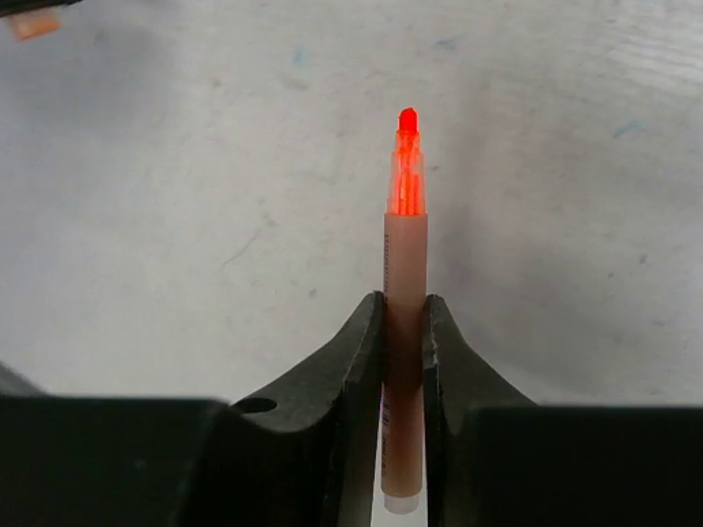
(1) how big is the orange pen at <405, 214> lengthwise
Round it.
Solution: Approx. 11 centimeters.
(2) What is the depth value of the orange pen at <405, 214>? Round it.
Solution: Approx. 13 centimeters.
